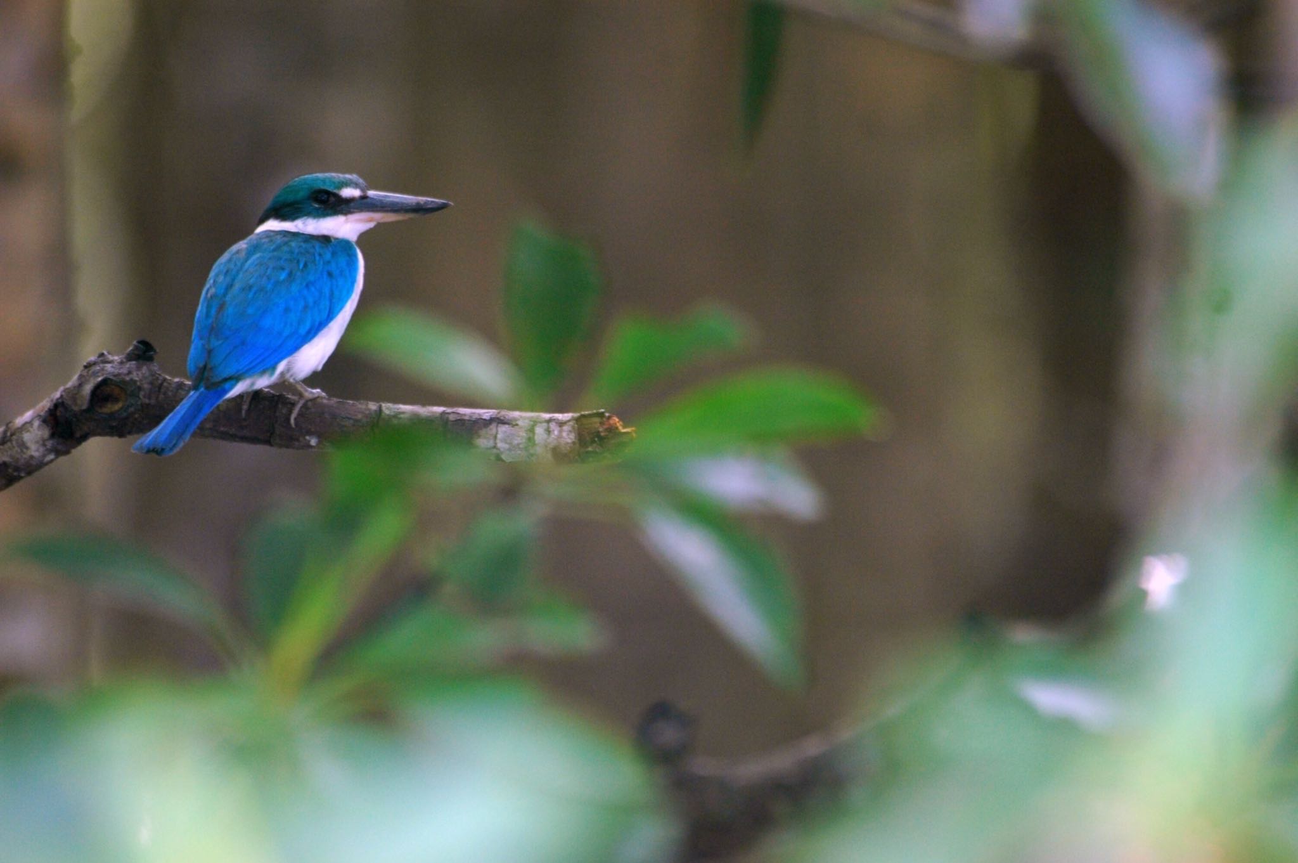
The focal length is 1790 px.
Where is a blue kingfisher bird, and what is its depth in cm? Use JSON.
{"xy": [282, 296], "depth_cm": 81.3}
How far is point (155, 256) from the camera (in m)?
1.149
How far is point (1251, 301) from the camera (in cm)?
56.8
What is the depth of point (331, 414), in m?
0.677
